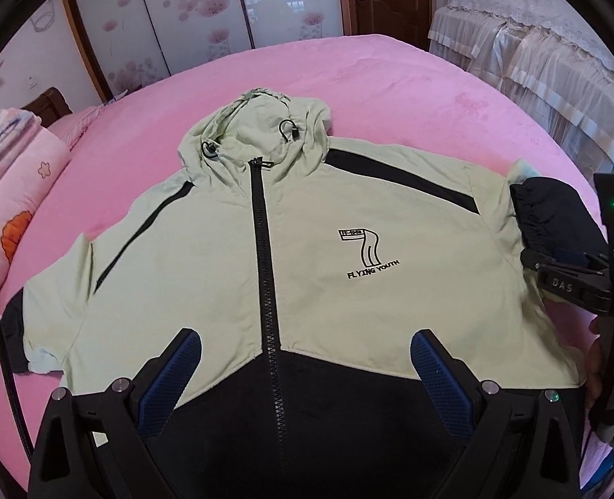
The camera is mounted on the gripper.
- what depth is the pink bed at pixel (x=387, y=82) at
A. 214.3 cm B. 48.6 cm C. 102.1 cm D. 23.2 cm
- B
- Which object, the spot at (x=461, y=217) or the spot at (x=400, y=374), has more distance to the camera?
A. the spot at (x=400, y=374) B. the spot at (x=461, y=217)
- B
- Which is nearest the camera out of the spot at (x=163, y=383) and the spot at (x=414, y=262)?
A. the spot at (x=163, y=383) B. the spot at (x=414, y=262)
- A
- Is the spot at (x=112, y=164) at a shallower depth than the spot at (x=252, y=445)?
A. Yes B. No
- B
